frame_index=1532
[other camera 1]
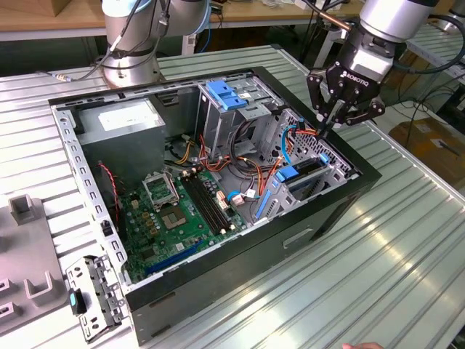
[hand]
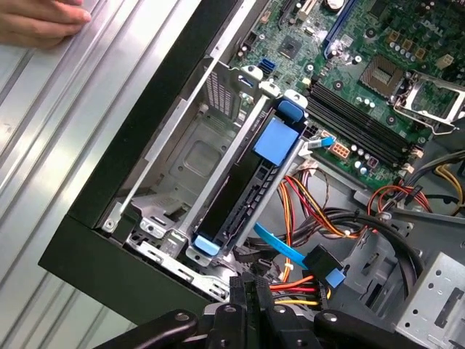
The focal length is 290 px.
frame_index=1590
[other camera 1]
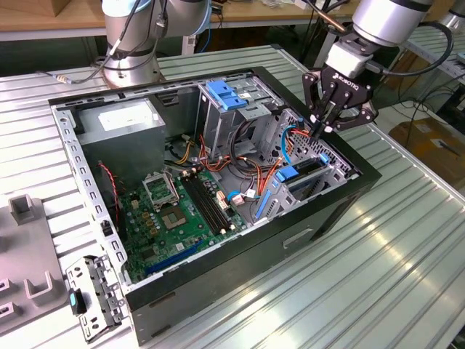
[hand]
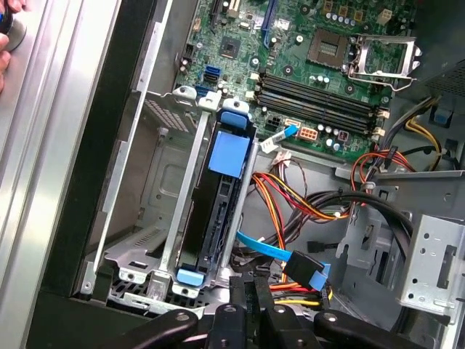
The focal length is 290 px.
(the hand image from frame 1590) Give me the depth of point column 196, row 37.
33.0 centimetres
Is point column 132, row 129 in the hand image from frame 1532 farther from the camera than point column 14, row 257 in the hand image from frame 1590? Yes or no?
no
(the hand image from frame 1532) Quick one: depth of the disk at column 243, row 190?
19.7 centimetres
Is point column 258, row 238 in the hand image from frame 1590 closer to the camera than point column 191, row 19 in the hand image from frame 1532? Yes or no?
no
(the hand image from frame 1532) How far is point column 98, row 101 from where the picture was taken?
34.7 centimetres
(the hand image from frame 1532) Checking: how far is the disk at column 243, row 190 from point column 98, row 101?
24.9 centimetres
